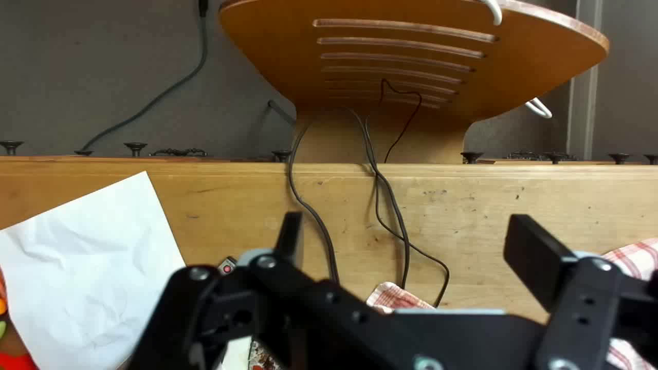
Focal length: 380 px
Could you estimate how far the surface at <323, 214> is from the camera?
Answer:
448 mm, roughly.
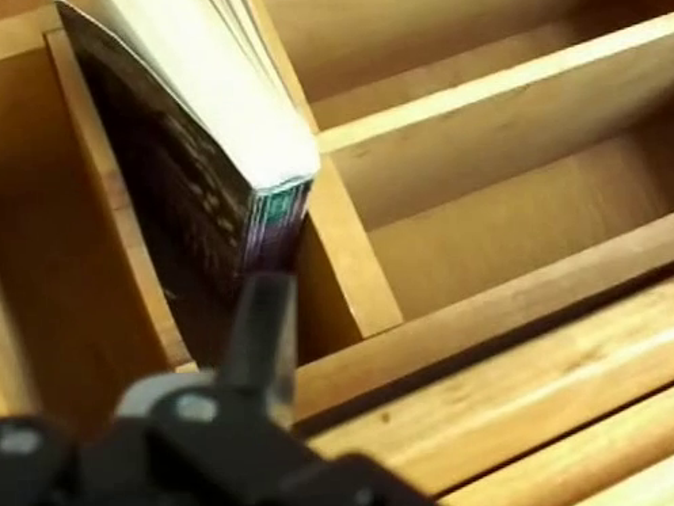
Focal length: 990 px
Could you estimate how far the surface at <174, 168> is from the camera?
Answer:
407 mm, roughly.
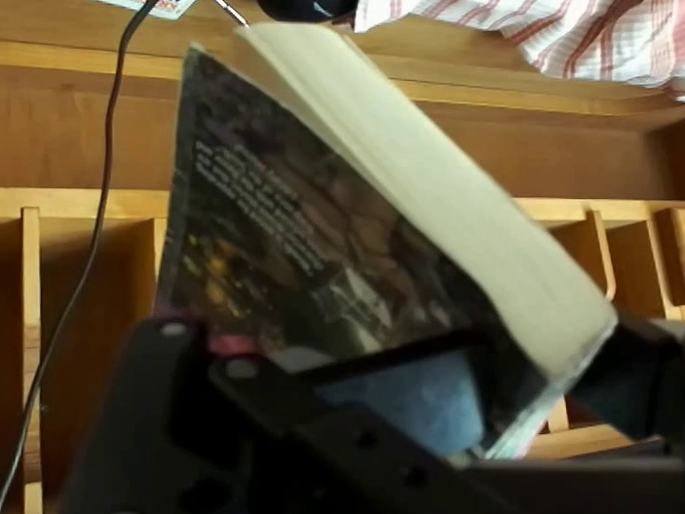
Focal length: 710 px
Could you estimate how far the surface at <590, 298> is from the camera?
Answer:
143 mm, roughly.
